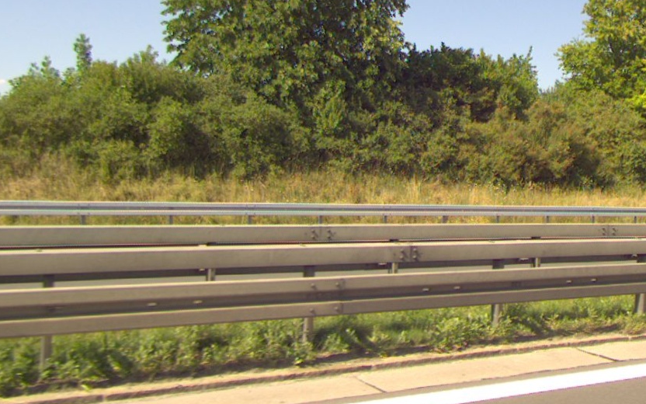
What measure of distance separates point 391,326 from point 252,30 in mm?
23517

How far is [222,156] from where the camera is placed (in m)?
25.7

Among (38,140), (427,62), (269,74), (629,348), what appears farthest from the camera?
(427,62)

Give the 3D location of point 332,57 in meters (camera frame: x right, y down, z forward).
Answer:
(0.41, -5.17, 28.62)

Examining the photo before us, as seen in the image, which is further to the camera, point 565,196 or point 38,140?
point 565,196

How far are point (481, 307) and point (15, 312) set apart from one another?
14.2 ft

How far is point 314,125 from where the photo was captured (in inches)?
1098

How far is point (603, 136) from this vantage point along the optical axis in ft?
110

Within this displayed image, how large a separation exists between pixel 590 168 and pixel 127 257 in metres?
28.8

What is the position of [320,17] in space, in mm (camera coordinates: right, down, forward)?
(-64, -6816, 29465)

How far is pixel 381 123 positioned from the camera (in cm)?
2906

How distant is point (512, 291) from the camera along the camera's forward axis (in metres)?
7.05

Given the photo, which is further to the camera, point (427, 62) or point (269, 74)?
point (427, 62)

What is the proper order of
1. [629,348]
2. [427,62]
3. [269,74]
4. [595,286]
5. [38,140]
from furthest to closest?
[427,62] → [269,74] → [38,140] → [595,286] → [629,348]

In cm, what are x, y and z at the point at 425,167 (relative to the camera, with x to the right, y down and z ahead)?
(395, -127, 2907)

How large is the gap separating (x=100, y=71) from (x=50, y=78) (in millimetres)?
1916

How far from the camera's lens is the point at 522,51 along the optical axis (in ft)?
196

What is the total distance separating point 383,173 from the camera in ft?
91.1

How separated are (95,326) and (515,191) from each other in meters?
24.3

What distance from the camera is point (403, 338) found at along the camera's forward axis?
6.80 m

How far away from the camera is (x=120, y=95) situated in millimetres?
25029

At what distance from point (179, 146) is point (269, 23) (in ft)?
21.6
